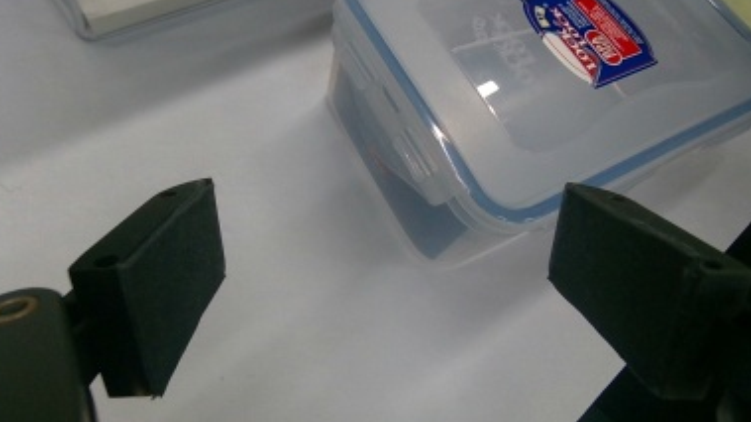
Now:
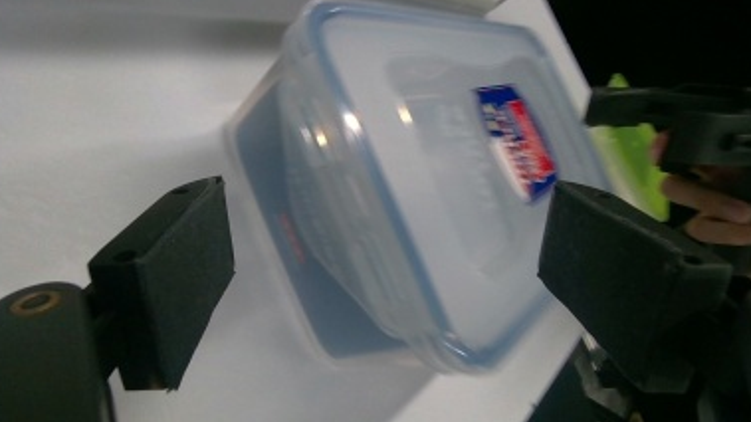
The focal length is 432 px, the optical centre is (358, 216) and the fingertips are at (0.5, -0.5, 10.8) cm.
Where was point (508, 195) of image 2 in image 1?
[571, 81]
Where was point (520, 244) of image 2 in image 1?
[584, 122]
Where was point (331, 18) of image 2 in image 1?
out of view
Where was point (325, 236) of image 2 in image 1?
[387, 148]
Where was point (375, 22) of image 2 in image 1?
out of view
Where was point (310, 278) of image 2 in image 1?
[393, 188]
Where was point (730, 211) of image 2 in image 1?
out of view
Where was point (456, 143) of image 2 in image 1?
[501, 49]
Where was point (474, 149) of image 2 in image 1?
[520, 49]
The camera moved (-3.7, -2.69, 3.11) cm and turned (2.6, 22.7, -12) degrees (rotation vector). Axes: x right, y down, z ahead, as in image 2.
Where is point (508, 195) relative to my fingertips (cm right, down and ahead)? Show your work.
Match in image 1: (571, 81)
Lens distortion: small
With the camera's turn undone = (571, 81) rotated by (-2.6, -22.7, 12) degrees = (403, 141)
Shift in x = 403 − 508 = -105 px
Pixels from centre = 403 − 358 = 45 px
Depth = (focal length × move right − pixels from centre × move ahead) / shift = (432 × (-3.7) − 45 × 3.11) / (-105) = (-1598.4 − 139.95) / (-105) = -1738.35 / (-105) = 16.6 cm
Right of the camera = (x − centre x) × depth / focal length = (508 − 358) × 16.6 / 432 = 5.8 cm
Down from the camera = (y − centre y) × depth / focal length = (195 − 216) × 16.6 / 432 = -0.8 cm
Offset = (right, down, depth) − fingertips = (5.8, -0.8, 16.6) − (0.5, -0.5, 10.8) = (5.3, -0.3, 5.8) cm
If I closed now, would that point be between the fingertips? no
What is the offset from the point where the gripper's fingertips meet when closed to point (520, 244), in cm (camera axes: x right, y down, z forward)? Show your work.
Match in image 1: (584, 122)
Lens distortion: small
With the camera's turn undone = (584, 122) rotated by (-2.6, -22.7, 12) degrees = (406, 178)
Shift in x = 406 − 520 = -114 px
Pixels from centre = 406 − 358 = 48 px
Depth = (focal length × move right − pixels from centre × move ahead) / shift = (432 × (-3.7) − 48 × 3.11) / (-114) = (-1598.4 − 149.28) / (-114) = -1747.68 / (-114) = 15.3 cm
Right of the camera = (x − centre x) × depth / focal length = (520 − 358) × 15.3 / 432 = 5.7 cm
Down from the camera = (y − centre y) × depth / focal length = (244 − 216) × 15.3 / 432 = 1.0 cm
Offset = (right, down, depth) − fingertips = (5.7, 1.0, 15.3) − (0.5, -0.5, 10.8) = (5.2, 1.5, 4.5) cm
If I closed now, would that point be between the fingertips? no
